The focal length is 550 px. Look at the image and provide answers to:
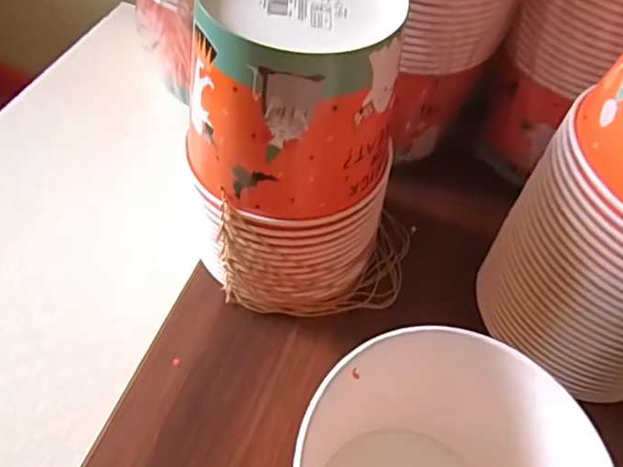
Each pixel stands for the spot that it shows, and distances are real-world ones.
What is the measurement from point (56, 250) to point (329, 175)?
0.917ft

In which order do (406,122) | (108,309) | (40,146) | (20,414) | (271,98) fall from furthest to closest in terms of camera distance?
(40,146) > (406,122) > (108,309) > (20,414) > (271,98)

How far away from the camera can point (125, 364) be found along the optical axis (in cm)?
43.6

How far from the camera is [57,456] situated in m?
0.392

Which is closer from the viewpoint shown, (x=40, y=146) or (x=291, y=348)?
(x=291, y=348)

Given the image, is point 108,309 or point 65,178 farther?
point 65,178

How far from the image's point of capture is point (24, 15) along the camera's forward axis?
1.108m

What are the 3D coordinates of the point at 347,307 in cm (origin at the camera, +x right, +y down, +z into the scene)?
(3.1, 6.4, 48.1)

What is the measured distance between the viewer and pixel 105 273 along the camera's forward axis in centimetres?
49.1

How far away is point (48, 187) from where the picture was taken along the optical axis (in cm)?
57.1

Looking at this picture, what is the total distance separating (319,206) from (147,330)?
0.600 feet

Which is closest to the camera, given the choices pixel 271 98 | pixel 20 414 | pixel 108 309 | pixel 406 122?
pixel 271 98

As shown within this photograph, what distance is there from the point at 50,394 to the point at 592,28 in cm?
51.1

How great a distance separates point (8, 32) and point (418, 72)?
97.9 cm

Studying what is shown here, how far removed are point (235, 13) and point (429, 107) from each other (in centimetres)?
26.0

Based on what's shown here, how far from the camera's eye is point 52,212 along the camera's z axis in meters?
0.543

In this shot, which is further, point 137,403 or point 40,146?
point 40,146

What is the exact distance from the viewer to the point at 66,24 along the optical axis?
3.866ft

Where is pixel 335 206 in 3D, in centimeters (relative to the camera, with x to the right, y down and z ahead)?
(1.7, -2.0, 39.5)

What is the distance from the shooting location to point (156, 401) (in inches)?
16.51

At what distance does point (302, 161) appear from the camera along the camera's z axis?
0.357 meters

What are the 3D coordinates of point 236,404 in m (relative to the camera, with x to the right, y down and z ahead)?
(-0.058, 0.132, 0.430)

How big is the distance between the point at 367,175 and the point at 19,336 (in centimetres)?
30.5
